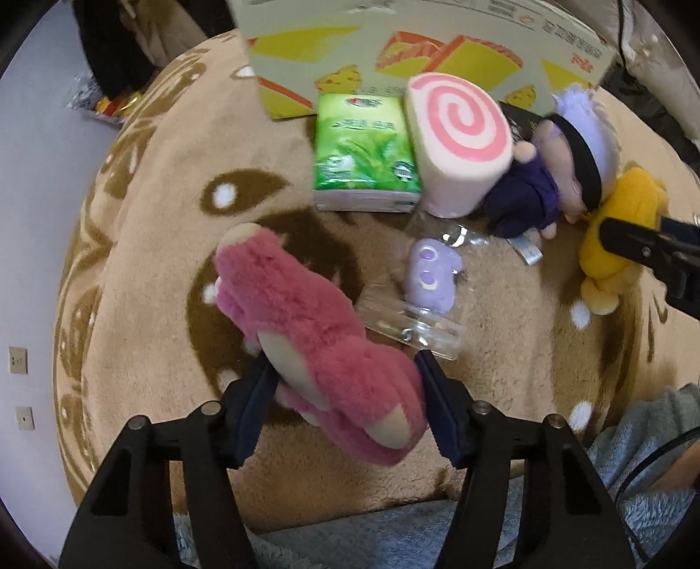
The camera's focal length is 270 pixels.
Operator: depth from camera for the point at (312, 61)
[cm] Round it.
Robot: 11 centimeters
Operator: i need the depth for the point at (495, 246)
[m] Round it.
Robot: 0.14 meters
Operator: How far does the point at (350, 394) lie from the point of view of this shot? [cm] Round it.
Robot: 8 centimeters
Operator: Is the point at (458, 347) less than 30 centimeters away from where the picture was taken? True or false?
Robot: True
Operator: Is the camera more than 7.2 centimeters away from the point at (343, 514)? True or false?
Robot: True
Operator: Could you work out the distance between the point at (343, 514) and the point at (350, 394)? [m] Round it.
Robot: 0.11 meters
